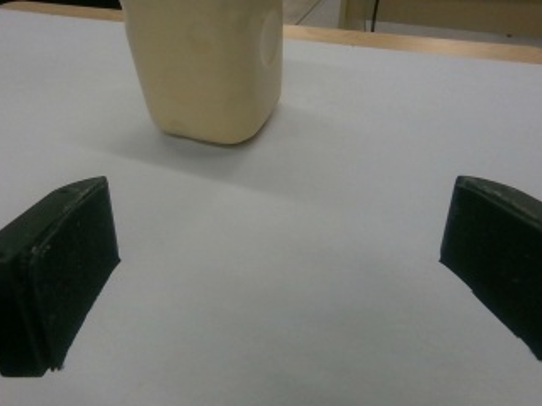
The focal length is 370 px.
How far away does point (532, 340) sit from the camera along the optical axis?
75 mm

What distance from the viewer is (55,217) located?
0.228 ft

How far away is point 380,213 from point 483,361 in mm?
87

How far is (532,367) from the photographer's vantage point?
0.149 m

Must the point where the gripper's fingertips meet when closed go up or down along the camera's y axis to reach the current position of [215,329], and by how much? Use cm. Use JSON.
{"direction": "down", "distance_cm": 5.0}

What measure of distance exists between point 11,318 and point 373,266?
6.24 inches

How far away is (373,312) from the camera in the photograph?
16.8 centimetres

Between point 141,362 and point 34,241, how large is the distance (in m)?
0.109

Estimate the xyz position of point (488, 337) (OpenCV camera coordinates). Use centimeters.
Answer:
(9.1, 5.7, 15.9)

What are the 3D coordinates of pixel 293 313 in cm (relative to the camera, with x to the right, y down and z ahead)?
(1.0, 5.0, 16.8)

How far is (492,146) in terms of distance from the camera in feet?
0.842

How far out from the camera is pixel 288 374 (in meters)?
0.148

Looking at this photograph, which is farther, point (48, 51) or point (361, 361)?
point (48, 51)

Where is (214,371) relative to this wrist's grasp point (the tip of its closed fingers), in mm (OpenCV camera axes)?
(-27, 62, 37)

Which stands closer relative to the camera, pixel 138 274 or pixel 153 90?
pixel 138 274

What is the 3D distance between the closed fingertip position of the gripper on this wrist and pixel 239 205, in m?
0.108

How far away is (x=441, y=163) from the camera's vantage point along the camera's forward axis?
244mm

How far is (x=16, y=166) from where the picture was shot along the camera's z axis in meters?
0.249

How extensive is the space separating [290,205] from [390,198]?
59mm

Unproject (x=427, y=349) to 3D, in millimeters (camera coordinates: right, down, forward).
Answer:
(65, 61, 155)

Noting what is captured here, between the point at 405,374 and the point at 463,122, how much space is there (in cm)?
20.3

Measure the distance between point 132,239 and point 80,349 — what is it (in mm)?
63

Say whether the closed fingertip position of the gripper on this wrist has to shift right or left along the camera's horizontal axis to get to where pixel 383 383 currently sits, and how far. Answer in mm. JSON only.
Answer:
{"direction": "right", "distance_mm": 40}

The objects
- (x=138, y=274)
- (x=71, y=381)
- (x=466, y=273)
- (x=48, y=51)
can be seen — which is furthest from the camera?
(x=48, y=51)

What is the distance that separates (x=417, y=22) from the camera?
1.399m

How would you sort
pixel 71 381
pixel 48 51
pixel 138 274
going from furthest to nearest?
pixel 48 51 > pixel 138 274 > pixel 71 381

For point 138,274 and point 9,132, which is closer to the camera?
point 138,274
